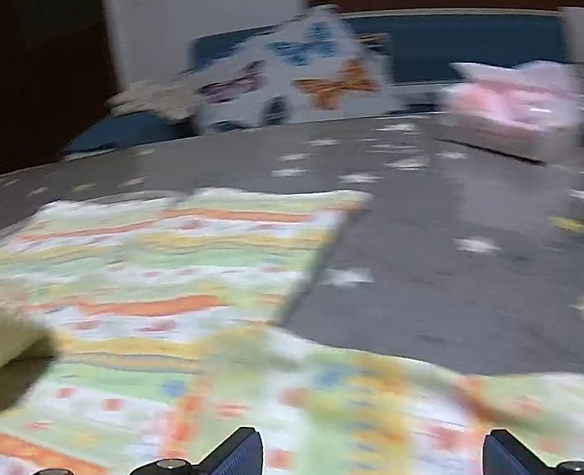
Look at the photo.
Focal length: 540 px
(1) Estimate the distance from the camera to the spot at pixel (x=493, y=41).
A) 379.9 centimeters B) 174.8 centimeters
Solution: B) 174.8 centimeters
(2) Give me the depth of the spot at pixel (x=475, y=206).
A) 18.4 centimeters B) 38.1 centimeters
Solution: B) 38.1 centimeters
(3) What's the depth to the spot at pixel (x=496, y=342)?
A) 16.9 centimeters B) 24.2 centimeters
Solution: B) 24.2 centimeters
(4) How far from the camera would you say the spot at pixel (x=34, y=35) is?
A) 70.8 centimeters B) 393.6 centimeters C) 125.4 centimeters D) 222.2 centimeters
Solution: D) 222.2 centimeters
